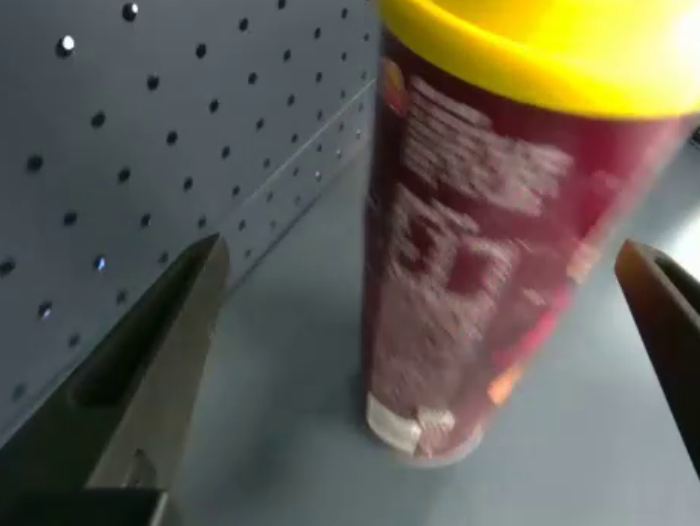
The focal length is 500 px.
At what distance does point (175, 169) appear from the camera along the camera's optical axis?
8.70 inches

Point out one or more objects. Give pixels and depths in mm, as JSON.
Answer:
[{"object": "can", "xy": [513, 255], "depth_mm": 107}]

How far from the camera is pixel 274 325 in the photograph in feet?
0.91

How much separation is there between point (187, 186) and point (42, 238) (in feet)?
0.23

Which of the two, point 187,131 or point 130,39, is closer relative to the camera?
point 130,39

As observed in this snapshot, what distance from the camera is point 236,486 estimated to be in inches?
8.91

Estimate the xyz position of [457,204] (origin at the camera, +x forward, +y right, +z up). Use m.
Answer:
(0.102, 0.022, 0.012)

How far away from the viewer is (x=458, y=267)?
0.376 ft

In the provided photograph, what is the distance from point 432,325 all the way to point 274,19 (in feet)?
0.58

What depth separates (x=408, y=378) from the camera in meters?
0.16

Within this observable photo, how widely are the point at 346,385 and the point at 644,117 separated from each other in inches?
7.99

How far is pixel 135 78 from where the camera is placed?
0.19 metres

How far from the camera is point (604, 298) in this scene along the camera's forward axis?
28.4 centimetres

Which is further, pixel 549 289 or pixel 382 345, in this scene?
pixel 382 345

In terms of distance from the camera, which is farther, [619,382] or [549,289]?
[619,382]

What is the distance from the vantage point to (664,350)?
0.328 feet

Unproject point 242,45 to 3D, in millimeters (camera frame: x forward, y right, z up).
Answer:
(227, -46, 95)

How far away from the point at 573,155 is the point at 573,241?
0.03m
